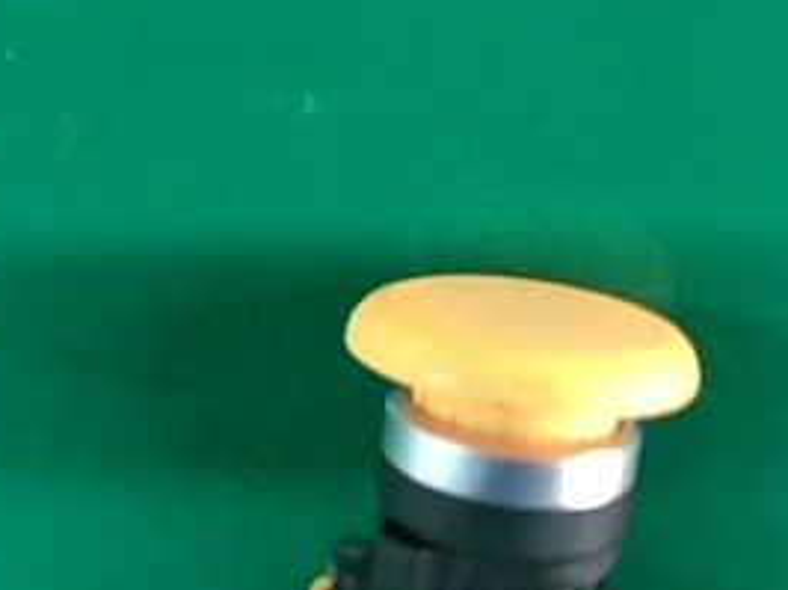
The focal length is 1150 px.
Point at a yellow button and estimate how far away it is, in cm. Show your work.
Position in the image: (511, 363)
Opposite edges: (348, 342), (694, 391)
Size in the image = √((694 - 348)² + (391 - 342)²) = 349 px
Actual size ≈ 3.8 cm
Distance = focal length × actual size / size in the image = 1150 × 3.8 / 349 = 12.5 cm
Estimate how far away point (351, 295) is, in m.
0.141
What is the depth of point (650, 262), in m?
0.138
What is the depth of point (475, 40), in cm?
13.5
